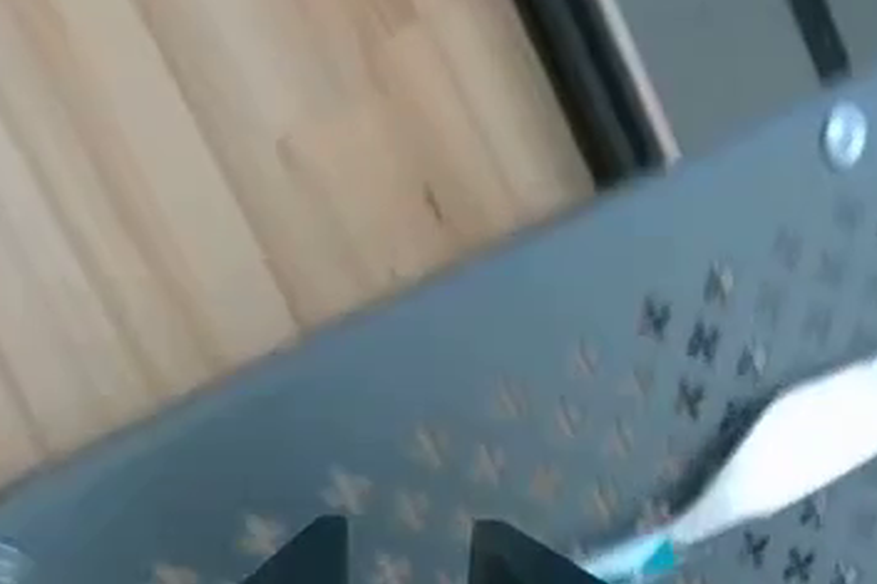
Determine if the end effector, advanced 2 centimeters along its pointing direction, would still be short of the knife at [729, 495]. True or false?

true

Give the horizontal offset in the image from the fingertips to the knife at [729, 495].

6.0 centimeters right

